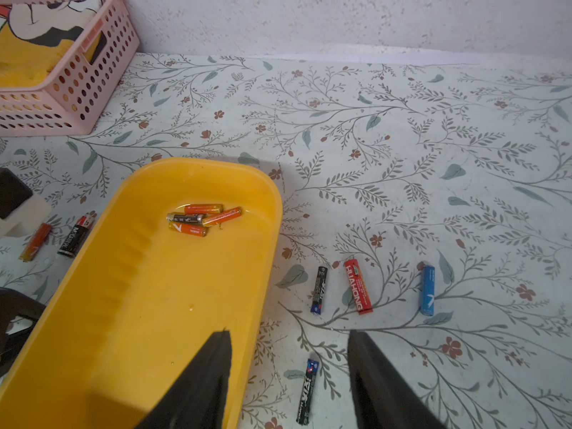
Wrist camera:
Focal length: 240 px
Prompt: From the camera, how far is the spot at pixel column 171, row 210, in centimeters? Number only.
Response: 28.6

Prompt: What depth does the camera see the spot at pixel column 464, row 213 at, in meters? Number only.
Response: 0.263

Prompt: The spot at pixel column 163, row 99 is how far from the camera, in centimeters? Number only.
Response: 39.6

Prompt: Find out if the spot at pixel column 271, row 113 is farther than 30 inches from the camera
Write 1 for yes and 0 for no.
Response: 0

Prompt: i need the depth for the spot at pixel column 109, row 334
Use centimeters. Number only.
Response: 22.7

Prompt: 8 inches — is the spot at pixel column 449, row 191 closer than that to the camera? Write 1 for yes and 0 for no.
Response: 0

